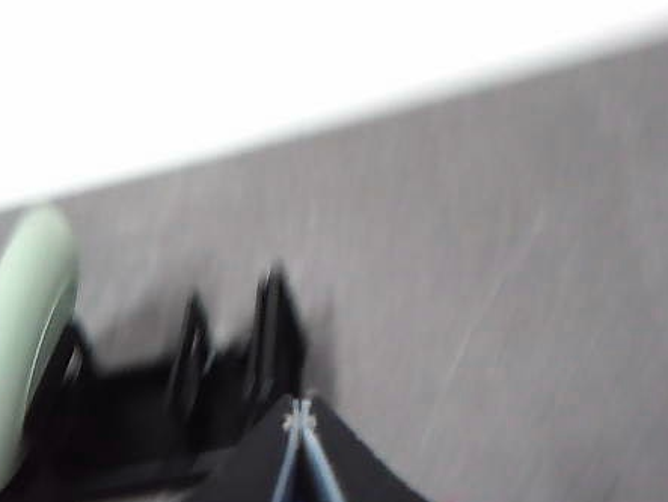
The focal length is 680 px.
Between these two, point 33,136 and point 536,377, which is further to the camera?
point 33,136

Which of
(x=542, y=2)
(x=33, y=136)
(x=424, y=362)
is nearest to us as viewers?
(x=424, y=362)

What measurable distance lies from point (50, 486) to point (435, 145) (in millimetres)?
488

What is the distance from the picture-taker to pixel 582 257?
53.2 centimetres

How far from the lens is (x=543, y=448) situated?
1.332 ft

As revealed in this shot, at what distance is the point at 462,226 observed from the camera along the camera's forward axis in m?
0.600

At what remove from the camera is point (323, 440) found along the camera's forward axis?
10.6 centimetres

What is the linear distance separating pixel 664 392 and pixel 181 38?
0.609 meters

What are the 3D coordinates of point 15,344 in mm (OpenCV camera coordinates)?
(-175, 51, 366)

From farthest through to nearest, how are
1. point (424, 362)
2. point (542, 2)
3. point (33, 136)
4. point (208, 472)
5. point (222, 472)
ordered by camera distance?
1. point (33, 136)
2. point (542, 2)
3. point (424, 362)
4. point (208, 472)
5. point (222, 472)

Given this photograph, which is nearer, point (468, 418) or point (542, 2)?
point (468, 418)

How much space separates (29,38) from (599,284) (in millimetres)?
651

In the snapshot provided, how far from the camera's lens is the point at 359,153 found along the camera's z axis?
0.750 m

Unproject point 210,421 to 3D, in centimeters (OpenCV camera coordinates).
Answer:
(-8.7, 12.1, 47.3)

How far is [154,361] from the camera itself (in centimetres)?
52.1

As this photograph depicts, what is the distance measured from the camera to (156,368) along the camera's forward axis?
0.516 m

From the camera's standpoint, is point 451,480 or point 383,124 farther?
point 383,124

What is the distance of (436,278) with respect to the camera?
55.3 cm

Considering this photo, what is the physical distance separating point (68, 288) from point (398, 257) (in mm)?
273

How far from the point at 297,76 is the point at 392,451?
51.0cm

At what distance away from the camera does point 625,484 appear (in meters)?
0.376

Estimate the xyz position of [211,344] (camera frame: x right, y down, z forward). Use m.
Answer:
(-0.095, 0.073, 0.521)

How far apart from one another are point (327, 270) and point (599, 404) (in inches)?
10.03
